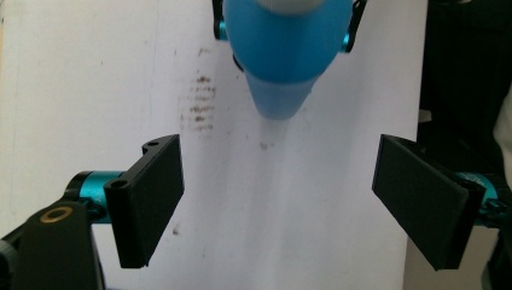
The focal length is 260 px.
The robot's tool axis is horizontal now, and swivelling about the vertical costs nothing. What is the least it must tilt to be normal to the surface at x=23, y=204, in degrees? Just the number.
90

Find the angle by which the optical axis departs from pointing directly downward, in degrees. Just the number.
6

